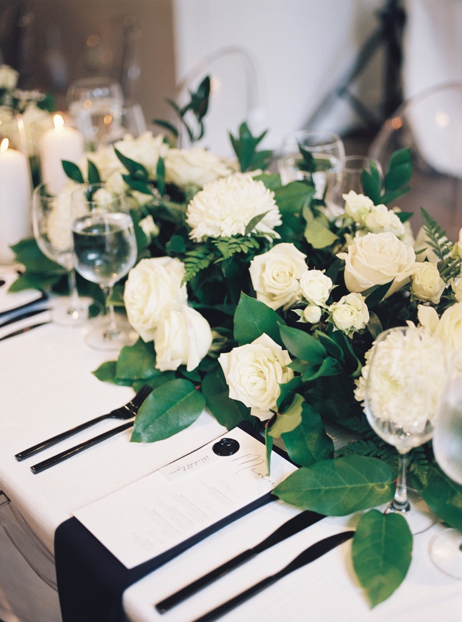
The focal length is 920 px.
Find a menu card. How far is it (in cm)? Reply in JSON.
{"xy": [184, 497], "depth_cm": 90.2}
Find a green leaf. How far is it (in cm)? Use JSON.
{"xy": [339, 485], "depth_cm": 87.5}
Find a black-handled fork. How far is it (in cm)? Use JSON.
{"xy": [113, 414], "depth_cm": 103.9}
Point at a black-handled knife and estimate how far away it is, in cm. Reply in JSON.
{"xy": [241, 558], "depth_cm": 83.0}
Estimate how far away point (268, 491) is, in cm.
90.0
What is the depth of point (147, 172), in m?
1.308
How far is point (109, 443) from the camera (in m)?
0.999
